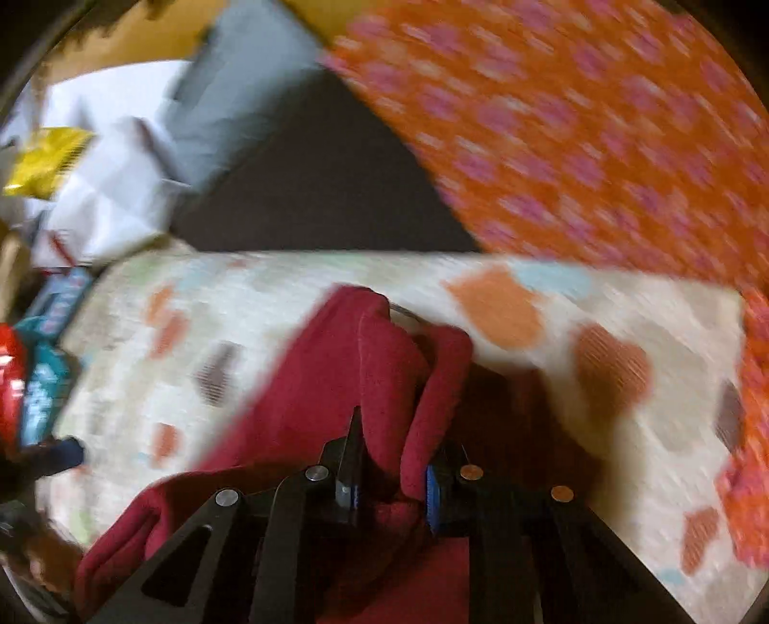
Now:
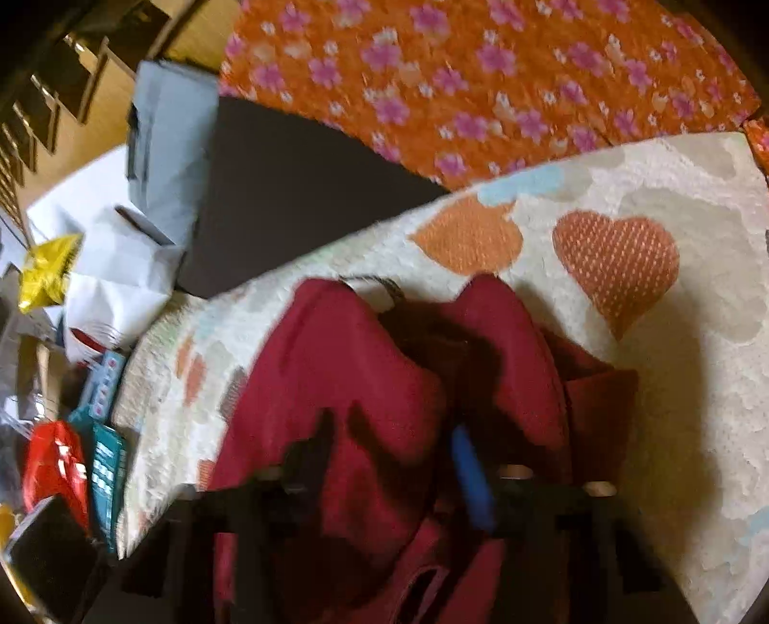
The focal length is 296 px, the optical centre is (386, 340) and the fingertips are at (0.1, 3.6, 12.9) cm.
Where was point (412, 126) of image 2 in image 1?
[482, 187]
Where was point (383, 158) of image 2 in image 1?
[438, 197]
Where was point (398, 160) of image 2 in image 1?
[452, 205]
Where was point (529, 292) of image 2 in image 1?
[536, 376]
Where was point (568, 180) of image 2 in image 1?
[592, 291]
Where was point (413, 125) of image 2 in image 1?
[484, 186]
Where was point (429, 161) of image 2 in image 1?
[481, 221]
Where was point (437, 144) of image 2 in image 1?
[495, 211]
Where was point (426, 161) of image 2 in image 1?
[478, 219]
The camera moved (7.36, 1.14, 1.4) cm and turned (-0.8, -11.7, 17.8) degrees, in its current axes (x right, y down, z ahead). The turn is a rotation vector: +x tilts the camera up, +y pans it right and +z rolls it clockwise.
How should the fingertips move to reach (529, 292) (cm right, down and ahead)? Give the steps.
In image 1: (536, 376)
Lens distortion: too large to triangulate
Depth by eye: about 16.7 cm
Right of the camera: about 8.9 cm
Down from the camera: about -3.0 cm
Offset = (right, down, depth) - fingertips = (8.9, -3.0, 16.7) - (0.1, 3.6, 12.9) = (8.8, -6.6, 3.8) cm
Between the fingers? no
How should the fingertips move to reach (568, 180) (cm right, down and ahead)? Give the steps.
In image 1: (592, 291)
Lens distortion: large, but it mostly cancels out here
Corrected for the turn = (592, 291) rotated by (0.8, 11.7, -17.8) degrees = (666, 195)
Shift in x = 666 - 568 = 98 px
Pixels from centre = 666 - 386 = 280 px
Depth = (focal length * move right - pixels from centre * move ahead) / shift = (296 * 7.36 - 280 * 1.4) / 98 = (2178.56 - 392) / 98 = 1786.56 / 98 = 18.2 cm
Right of the camera: about 14.9 cm
Down from the camera: about -13.1 cm
Offset = (right, down, depth) - fingertips = (14.9, -13.1, 18.2) - (0.1, 3.6, 12.9) = (14.8, -16.7, 5.3) cm
Between the fingers? no
